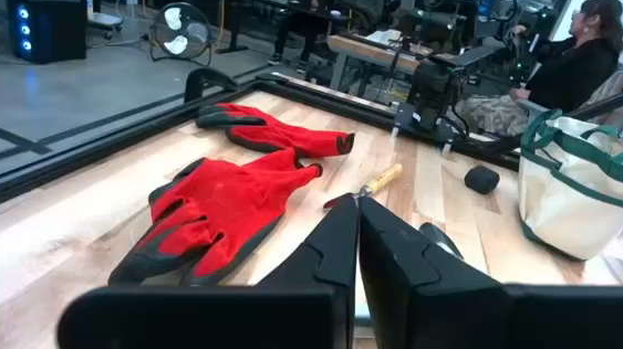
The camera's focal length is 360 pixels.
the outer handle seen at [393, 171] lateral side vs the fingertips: Right
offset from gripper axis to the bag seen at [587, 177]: Right 27.9 centimetres and down 10.4 centimetres
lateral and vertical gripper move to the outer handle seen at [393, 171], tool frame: Right 8.7 centimetres and down 14.9 centimetres
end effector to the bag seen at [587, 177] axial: 26.6 centimetres
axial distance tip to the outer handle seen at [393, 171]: 38.7 centimetres
